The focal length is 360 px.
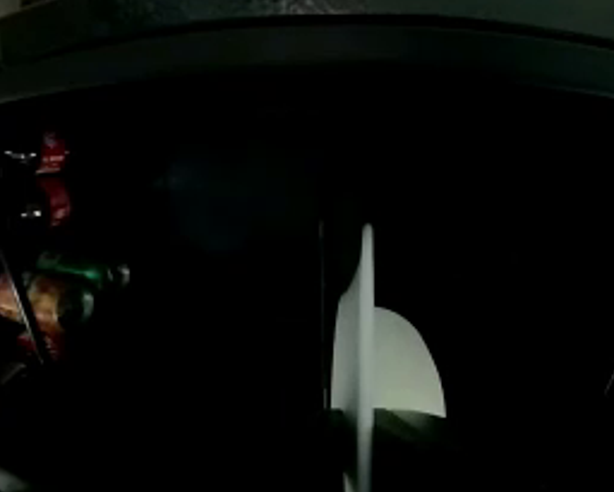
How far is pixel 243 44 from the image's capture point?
4.51 inches

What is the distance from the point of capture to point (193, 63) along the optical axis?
0.122 meters

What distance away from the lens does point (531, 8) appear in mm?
80

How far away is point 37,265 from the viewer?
36.1 cm

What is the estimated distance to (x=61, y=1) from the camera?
0.378ft

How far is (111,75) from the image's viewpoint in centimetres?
13.1

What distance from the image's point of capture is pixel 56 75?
0.136m

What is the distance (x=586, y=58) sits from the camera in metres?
0.080

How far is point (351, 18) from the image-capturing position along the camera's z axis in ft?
0.329
